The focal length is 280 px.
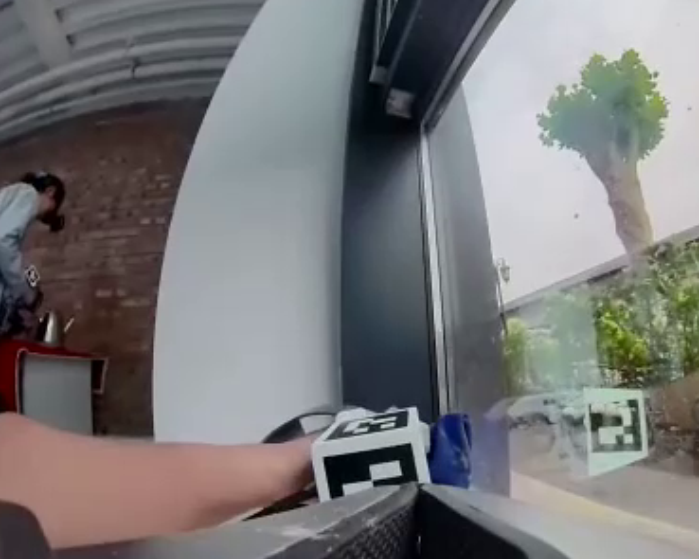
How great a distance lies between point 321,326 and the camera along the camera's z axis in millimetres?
375

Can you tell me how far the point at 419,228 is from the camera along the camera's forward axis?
1.308ft

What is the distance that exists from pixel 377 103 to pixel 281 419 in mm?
496

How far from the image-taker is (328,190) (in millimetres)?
443

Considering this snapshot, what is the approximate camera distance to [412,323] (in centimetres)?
35.7

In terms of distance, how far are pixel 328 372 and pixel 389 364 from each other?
0.079 metres

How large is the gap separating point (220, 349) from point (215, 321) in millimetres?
38

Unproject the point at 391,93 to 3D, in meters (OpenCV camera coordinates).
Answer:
(0.051, -0.293, 0.431)

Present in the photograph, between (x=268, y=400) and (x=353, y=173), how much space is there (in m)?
0.335

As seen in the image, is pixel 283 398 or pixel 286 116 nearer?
pixel 283 398

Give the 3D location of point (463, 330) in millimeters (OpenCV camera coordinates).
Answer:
(143, 62, 338)

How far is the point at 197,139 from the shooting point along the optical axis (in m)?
0.458

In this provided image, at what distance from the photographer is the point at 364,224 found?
0.406 m

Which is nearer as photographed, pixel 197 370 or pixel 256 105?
pixel 197 370

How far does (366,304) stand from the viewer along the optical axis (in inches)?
14.53

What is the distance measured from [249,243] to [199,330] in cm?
13.2

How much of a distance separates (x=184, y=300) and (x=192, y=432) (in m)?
0.168

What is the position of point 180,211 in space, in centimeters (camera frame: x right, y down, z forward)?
(-24.5, -10.5, 41.6)

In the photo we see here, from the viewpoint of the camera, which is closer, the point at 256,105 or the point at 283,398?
the point at 283,398

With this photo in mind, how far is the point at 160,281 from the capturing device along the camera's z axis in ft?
1.247

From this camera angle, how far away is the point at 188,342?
357 mm
